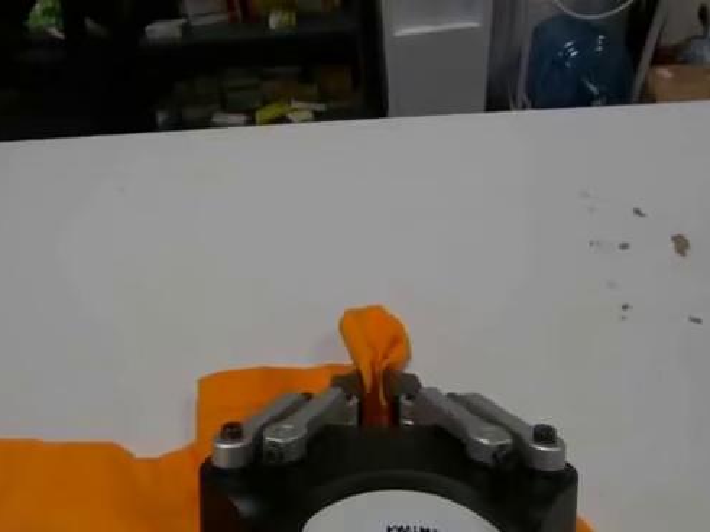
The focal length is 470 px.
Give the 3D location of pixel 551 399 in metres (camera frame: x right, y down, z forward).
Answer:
(0.089, 0.060, 0.213)

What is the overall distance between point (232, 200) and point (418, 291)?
6.36 inches

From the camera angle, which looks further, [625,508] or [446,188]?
[446,188]

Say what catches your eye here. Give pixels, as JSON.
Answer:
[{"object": "shirt", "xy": [376, 346]}]

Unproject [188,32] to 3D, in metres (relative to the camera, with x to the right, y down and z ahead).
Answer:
(-0.543, -0.761, 1.531)

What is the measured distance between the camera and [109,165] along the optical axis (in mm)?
403

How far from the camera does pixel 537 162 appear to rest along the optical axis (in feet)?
1.075

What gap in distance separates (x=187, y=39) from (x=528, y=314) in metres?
1.588

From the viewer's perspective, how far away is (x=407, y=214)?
30.9cm

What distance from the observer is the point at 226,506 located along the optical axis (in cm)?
13.7

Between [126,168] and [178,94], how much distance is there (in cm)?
151.9

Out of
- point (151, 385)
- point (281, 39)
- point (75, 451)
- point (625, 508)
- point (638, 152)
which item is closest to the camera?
point (625, 508)

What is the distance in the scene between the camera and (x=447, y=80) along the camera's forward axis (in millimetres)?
1406

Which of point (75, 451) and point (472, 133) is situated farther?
point (472, 133)

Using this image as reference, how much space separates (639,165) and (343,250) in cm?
20.4

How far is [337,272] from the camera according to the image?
28.3 centimetres

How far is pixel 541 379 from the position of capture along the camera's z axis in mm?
220

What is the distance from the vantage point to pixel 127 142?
42.7 centimetres
